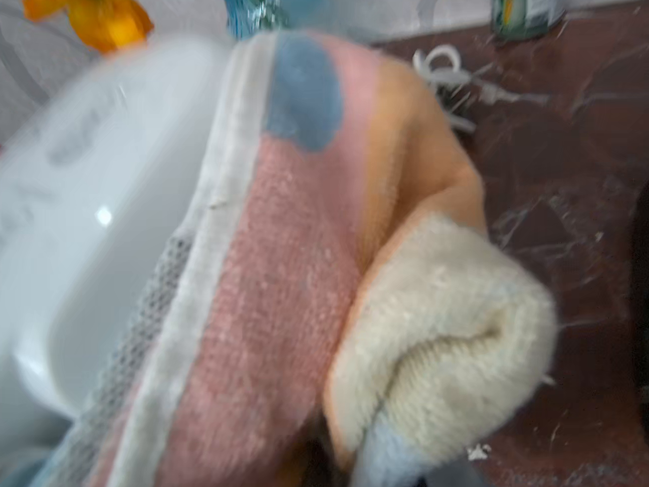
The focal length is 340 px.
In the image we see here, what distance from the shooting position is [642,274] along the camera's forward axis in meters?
0.193

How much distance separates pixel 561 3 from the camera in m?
0.300

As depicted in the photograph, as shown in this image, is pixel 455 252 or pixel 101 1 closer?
pixel 455 252

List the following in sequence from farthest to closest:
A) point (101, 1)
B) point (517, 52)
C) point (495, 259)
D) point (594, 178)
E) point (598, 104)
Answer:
point (517, 52)
point (598, 104)
point (594, 178)
point (101, 1)
point (495, 259)

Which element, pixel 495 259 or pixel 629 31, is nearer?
pixel 495 259

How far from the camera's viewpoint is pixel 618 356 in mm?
201

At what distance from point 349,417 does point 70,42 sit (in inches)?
32.73

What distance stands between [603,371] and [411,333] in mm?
224

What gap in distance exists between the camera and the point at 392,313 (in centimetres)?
6.2

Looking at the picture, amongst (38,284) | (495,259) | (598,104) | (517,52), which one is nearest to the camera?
(495,259)

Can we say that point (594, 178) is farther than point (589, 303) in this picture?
Yes

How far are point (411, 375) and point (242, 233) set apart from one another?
0.132ft

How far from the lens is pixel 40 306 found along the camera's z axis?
88mm

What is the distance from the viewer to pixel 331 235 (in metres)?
0.074

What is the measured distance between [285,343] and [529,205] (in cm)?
26.7

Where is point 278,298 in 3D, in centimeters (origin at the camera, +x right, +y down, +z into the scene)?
(-0.8, 1.0, 6.8)

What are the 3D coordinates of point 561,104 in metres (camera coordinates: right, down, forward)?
(0.217, -0.119, 0.282)

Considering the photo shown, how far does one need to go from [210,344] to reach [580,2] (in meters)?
0.453

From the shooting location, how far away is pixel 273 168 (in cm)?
7.2

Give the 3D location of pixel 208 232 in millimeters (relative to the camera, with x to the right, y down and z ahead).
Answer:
(-22, -2, 68)

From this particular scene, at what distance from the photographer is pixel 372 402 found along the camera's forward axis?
6.4 centimetres

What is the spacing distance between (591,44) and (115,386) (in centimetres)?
42.0

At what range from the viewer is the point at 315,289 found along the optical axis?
71 millimetres
